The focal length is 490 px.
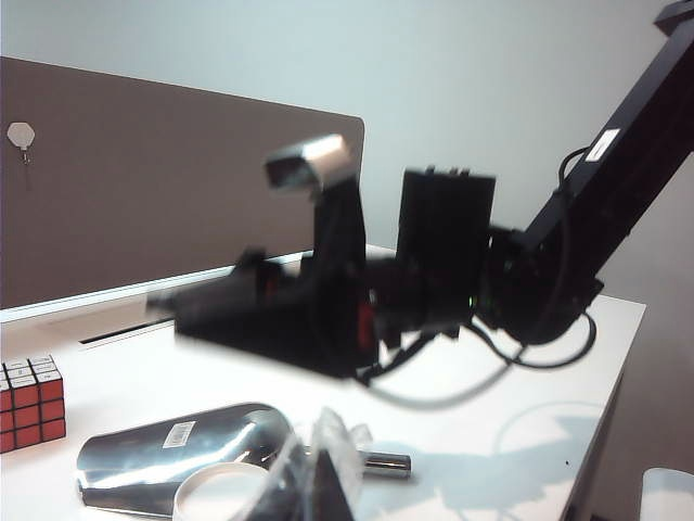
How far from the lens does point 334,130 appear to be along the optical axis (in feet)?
3.660

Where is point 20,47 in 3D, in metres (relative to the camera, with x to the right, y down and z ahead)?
(-1.629, -1.041, 2.379)

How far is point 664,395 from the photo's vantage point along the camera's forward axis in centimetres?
118.1

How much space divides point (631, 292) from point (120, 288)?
1.109 metres

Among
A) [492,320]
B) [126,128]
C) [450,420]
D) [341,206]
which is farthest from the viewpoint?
[126,128]

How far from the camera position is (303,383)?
22.73 inches

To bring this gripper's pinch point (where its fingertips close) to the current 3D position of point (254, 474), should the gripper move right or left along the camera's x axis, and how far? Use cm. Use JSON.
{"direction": "left", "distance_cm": 4.7}

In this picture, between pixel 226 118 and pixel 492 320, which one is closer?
pixel 492 320

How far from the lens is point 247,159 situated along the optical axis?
937mm

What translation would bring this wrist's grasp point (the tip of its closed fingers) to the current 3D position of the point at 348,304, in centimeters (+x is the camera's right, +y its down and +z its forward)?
(0.5, -1.7, 14.9)

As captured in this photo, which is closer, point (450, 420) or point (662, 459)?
point (450, 420)

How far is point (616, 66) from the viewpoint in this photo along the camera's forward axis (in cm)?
113.3

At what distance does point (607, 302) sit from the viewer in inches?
40.52

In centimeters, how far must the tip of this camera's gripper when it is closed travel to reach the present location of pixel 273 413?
35.8

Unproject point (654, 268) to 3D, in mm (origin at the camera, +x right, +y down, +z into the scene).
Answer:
(696, 16, 1157)

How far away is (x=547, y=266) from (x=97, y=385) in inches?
18.70

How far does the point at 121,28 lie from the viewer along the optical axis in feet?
6.538

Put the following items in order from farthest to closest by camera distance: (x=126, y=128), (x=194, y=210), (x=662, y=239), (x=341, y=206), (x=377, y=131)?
(x=377, y=131)
(x=662, y=239)
(x=194, y=210)
(x=126, y=128)
(x=341, y=206)

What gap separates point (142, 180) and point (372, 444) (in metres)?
0.553

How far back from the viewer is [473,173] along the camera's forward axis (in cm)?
134.7

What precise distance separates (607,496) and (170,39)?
2054 mm

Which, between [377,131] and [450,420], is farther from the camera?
[377,131]

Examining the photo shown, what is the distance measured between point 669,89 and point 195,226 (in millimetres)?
747

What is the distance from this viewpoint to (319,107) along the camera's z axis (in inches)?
61.46

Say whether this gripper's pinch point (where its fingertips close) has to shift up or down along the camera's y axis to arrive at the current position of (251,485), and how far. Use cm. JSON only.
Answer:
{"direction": "down", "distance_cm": 8.1}

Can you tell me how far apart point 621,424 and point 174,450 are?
3.955 feet

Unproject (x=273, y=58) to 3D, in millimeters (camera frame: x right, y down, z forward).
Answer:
(-271, -670, 1625)
